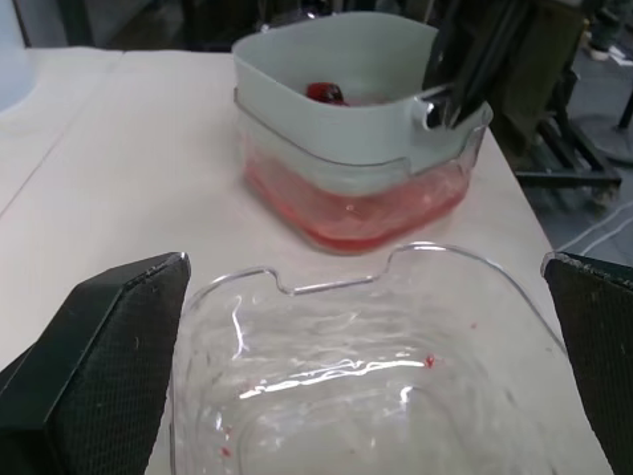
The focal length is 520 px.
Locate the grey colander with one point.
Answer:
(333, 65)

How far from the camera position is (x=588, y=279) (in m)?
0.083

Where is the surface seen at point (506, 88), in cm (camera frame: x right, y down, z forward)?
(11.3, -8.9, 30.7)

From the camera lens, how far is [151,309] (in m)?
0.081

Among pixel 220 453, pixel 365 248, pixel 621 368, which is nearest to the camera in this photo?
pixel 621 368

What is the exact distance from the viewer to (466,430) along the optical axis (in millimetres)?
248

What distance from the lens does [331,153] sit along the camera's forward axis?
0.946ft

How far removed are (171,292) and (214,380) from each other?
0.187m

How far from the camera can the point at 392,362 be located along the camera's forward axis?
276mm

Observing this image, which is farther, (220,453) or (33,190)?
(33,190)

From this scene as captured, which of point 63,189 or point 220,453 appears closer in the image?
point 220,453

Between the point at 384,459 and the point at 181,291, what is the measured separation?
179mm

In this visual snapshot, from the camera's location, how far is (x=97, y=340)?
0.211 feet

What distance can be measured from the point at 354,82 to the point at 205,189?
0.148 m

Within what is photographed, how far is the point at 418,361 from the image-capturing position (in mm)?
276

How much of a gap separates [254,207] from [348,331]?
13.4 cm

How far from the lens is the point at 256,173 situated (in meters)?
0.367

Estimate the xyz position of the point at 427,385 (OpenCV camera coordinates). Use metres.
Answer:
(0.057, 0.076, 0.267)
